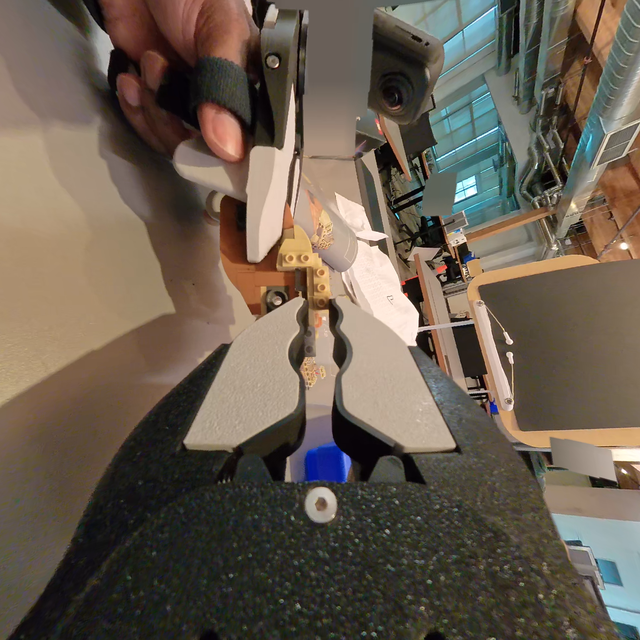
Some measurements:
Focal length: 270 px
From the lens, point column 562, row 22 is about 155 inches away.
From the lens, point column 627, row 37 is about 93 inches away.
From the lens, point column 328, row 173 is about 18 inches away.
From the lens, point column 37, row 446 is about 4 inches away.
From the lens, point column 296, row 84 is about 6 inches away.
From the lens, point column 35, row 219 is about 5 inches away.
